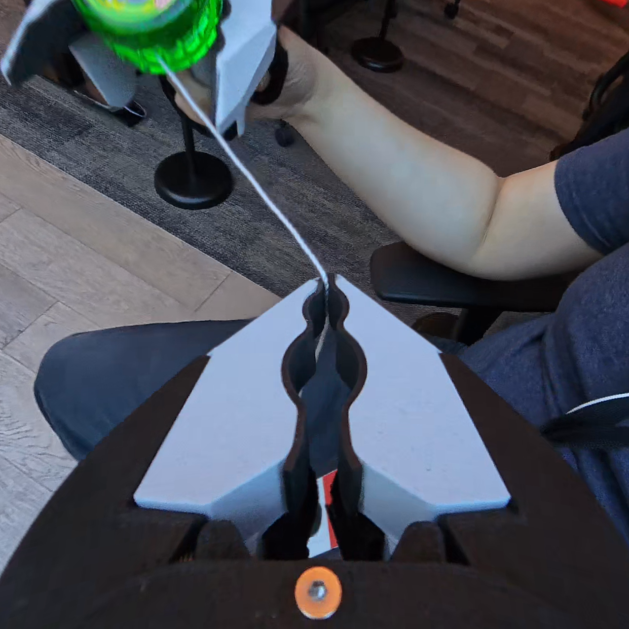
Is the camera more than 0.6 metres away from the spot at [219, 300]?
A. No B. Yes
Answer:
B
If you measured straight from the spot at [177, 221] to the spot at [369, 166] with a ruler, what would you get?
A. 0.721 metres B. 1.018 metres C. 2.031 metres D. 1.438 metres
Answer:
B
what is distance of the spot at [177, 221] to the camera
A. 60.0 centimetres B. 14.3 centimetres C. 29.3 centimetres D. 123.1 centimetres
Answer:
D
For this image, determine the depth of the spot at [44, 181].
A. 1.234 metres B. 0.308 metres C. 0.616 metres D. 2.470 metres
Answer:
A
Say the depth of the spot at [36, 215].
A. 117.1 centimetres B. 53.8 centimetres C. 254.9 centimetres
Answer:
A
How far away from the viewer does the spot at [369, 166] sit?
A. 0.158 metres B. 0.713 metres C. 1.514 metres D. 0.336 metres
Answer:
D
